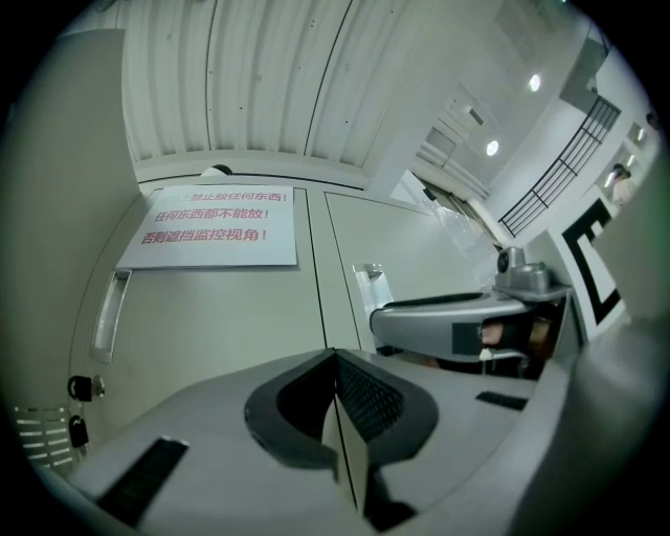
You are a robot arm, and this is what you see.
What's the 3D distance the spot at (194, 268) to the spot at (455, 313)? No need to be exact. Spell it out.
Twenty-one centimetres
What's the 3D distance the spot at (333, 294) to the spot at (312, 357)? No need to be exact. Spell it out.
Seven centimetres
What's the 3D distance the spot at (381, 318) to the spot at (439, 257)? No need to be exact. Spell it out.
Twenty-two centimetres
So how far away from us is the spot at (381, 318) in this picture? No need to be exact. Spell it out.
Eleven centimetres
Which is farther out, the spot at (194, 268) or the spot at (455, 313)?
The spot at (194, 268)
